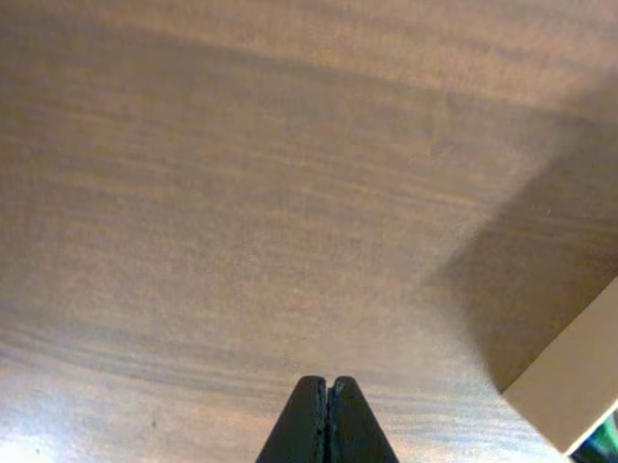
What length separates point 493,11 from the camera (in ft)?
1.27

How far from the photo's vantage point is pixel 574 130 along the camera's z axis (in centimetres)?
38.5

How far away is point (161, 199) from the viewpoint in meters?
0.39

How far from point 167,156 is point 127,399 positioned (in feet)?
0.63

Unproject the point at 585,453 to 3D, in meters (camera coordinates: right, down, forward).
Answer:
(0.214, 0.172, 0.373)

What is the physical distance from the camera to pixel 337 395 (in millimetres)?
84

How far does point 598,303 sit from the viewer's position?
37.7 centimetres

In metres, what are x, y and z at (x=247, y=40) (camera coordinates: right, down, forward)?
(-0.048, -0.150, 0.391)

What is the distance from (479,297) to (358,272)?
9.8 cm

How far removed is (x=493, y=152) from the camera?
15.22 inches

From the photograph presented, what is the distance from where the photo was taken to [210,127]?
39.2cm

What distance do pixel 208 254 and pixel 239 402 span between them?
11.8cm

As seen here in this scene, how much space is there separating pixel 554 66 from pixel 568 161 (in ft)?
0.25

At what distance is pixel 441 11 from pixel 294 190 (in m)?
0.18

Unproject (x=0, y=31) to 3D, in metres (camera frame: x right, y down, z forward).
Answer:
(-0.241, -0.157, 0.396)

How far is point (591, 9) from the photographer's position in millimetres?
384

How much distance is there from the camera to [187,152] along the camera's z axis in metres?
0.39

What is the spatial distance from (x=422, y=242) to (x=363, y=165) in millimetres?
76
